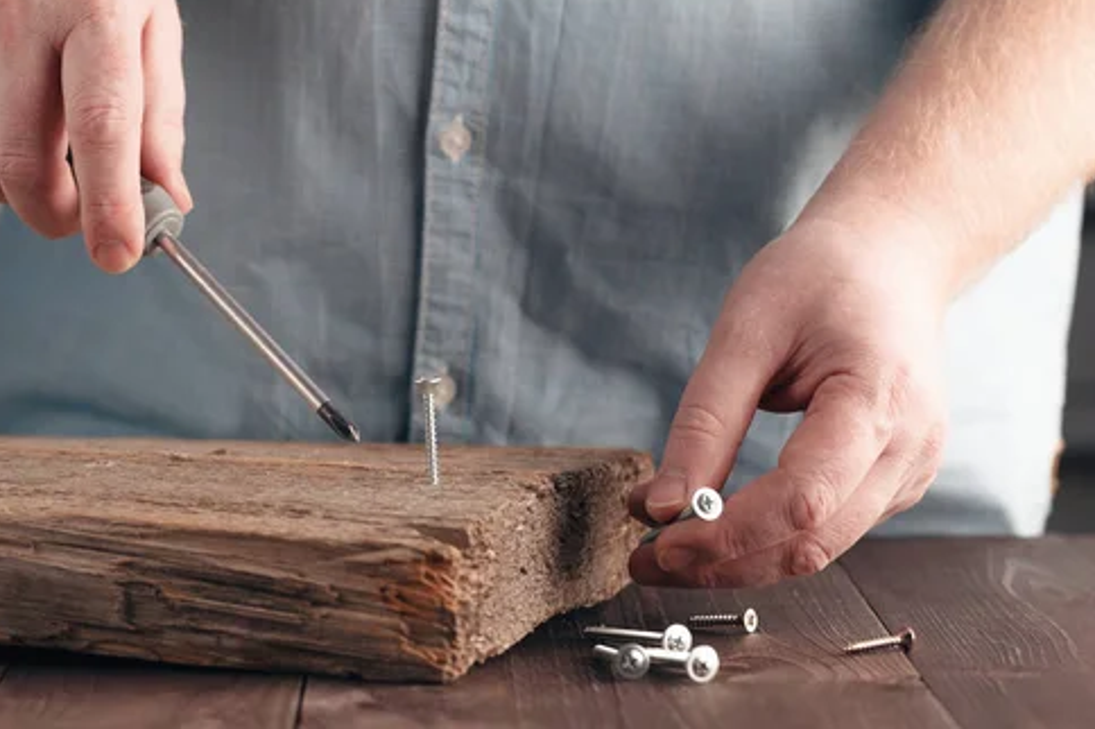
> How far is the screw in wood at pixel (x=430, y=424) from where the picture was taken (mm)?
About 974 millimetres
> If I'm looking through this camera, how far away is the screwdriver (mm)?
About 1031 millimetres
